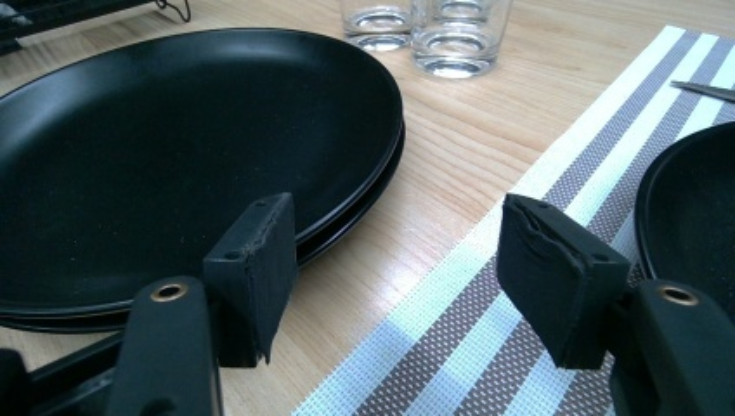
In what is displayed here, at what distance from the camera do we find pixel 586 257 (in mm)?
69

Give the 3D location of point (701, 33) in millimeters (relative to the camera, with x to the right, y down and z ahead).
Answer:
(270, -141, 302)

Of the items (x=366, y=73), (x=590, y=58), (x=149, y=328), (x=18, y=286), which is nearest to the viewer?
(x=149, y=328)

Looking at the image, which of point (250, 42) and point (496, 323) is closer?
point (496, 323)

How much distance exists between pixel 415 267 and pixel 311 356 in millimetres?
54

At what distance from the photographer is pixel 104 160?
0.18 meters

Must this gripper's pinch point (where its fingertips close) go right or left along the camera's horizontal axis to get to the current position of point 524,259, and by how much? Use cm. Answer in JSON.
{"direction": "right", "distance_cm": 2.7}

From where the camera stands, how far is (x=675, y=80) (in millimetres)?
253

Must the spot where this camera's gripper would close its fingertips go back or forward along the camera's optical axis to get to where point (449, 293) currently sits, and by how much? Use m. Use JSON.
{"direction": "forward", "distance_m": 0.033}

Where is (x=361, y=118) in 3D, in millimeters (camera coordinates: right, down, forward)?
(-3, -44, 187)

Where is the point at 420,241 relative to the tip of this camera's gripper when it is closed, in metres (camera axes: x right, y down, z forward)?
(0.015, 0.008, 0.053)

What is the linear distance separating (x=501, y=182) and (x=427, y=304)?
0.265 ft

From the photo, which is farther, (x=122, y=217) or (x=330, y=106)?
(x=330, y=106)

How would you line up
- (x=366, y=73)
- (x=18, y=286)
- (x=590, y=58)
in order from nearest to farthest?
(x=18, y=286) → (x=366, y=73) → (x=590, y=58)

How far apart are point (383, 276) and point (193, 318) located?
0.329 feet

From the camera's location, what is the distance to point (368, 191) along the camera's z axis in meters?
0.15

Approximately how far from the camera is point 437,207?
179mm

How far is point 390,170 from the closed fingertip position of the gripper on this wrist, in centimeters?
4.8

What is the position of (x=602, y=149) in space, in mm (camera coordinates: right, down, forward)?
(129, -32, 204)

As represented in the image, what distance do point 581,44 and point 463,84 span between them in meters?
0.12

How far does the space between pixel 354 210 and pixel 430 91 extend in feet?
0.49

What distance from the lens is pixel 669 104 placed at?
23.2 centimetres

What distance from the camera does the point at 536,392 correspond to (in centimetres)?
11.9

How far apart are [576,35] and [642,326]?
326mm

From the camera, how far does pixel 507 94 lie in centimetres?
25.0

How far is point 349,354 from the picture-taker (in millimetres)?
130

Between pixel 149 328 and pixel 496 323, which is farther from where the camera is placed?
pixel 496 323
